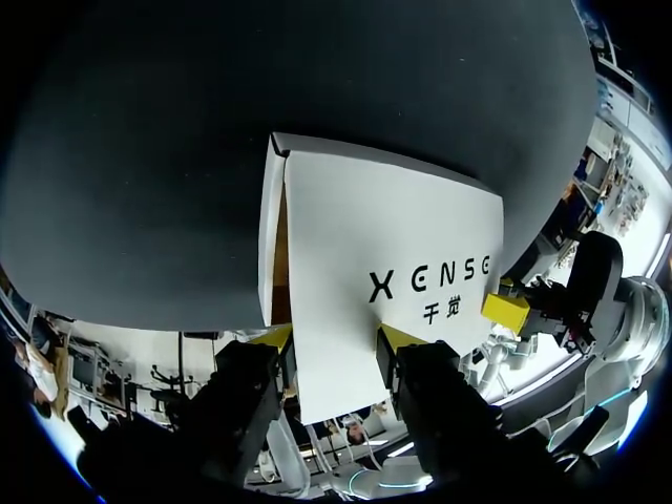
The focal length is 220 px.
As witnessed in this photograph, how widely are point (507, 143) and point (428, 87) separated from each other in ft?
0.438

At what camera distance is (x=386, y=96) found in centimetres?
11.2

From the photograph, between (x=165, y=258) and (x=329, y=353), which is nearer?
(x=329, y=353)

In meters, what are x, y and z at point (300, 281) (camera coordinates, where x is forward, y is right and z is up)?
(0.092, -0.016, -0.015)

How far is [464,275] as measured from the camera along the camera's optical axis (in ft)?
0.479

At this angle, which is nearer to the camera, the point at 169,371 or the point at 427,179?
the point at 427,179

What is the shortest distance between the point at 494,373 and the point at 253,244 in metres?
1.439

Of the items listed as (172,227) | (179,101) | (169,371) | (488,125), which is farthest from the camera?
(169,371)

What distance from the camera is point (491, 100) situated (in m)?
0.127

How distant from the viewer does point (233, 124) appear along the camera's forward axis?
9.7 cm

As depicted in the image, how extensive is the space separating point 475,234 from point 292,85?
158mm

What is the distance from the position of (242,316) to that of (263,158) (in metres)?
0.177

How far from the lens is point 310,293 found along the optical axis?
9.5 cm

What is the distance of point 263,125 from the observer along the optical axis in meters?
0.104

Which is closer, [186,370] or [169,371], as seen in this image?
[169,371]

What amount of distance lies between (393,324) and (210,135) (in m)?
0.148

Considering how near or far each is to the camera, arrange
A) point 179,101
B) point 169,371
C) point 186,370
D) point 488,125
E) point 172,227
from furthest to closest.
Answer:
point 186,370 > point 169,371 > point 488,125 > point 172,227 > point 179,101

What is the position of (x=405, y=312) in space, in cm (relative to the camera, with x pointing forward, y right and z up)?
(12.1, 3.9, -3.8)

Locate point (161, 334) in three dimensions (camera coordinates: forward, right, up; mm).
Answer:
(1344, -1521, -757)

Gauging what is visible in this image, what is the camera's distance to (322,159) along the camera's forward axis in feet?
0.288

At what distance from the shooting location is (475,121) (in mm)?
140

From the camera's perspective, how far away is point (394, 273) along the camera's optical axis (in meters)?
0.112

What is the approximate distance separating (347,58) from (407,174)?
7.5 centimetres
